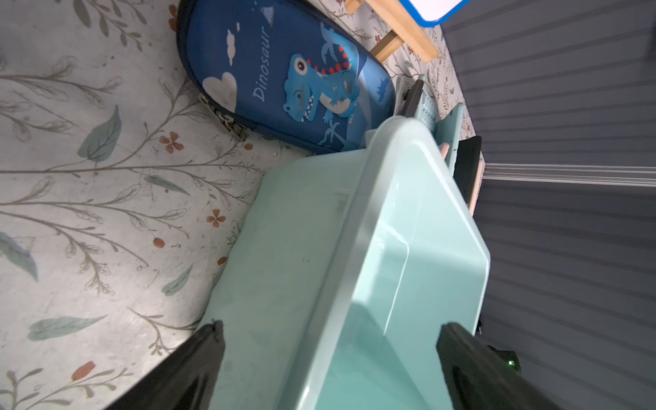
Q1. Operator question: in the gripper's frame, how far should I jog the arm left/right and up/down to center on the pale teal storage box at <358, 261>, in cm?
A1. right 1.3 cm; up 2.5 cm

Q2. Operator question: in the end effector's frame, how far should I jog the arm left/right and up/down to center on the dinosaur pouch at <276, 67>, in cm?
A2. left 3.9 cm; up 9.6 cm

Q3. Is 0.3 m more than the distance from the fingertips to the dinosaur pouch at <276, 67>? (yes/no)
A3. yes

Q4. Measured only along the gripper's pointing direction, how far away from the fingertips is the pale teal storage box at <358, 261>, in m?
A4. 0.013 m

